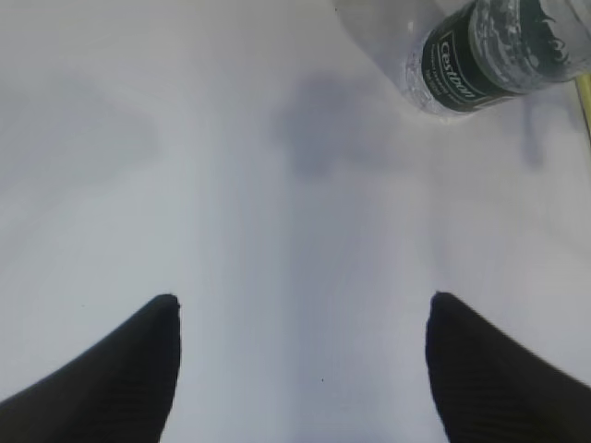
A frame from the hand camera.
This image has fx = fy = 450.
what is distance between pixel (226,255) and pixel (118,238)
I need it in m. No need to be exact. 0.07 meters
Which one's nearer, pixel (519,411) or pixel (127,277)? Pixel (519,411)
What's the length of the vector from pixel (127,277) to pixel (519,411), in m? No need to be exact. 0.24 meters
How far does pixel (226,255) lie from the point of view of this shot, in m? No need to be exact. 0.29 meters
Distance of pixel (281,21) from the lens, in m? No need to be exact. 0.29 meters
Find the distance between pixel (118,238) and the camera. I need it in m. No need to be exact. 0.28 meters
